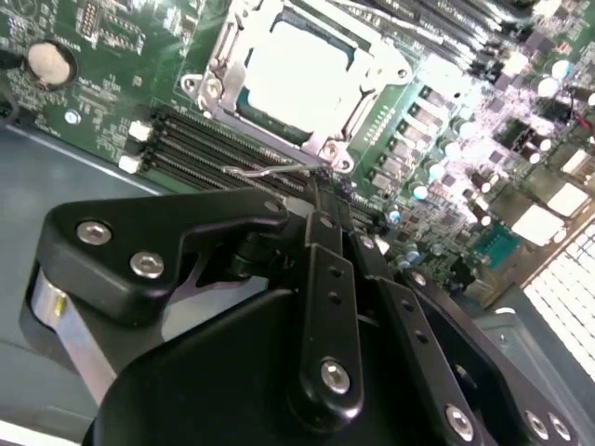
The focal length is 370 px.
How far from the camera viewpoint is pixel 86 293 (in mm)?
69

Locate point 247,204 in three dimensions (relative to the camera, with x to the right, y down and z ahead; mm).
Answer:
(-14, -5, 107)

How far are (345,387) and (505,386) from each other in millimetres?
47

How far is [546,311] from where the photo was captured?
187 mm

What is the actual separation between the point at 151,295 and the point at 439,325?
0.255 feet

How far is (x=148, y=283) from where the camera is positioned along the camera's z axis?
0.222ft

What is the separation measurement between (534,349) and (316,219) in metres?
0.140

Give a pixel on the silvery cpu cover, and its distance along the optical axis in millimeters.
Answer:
(299, 76), 180 millimeters

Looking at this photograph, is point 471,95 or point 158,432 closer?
point 158,432

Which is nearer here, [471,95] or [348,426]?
[348,426]

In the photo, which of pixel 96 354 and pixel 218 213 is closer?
pixel 96 354

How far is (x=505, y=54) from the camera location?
16.9 centimetres

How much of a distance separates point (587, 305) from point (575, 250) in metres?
0.030

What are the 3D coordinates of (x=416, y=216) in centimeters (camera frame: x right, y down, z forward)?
(7.3, -0.3, 22.6)

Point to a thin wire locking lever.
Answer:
(265,170)

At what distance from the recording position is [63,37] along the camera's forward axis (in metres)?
0.183

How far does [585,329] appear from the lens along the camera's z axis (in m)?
0.166

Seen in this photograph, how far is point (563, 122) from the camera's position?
0.592ft

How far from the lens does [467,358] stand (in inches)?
3.76
